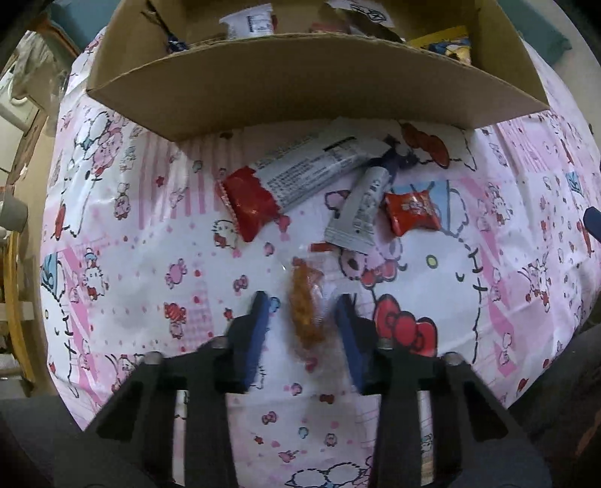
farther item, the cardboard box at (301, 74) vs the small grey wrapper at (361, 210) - the small grey wrapper
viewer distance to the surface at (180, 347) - 0.11 m
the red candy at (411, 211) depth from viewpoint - 0.13 m
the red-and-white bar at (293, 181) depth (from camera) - 0.12 m
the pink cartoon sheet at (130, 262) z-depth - 0.12 m
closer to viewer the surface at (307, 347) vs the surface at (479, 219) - the surface at (307, 347)
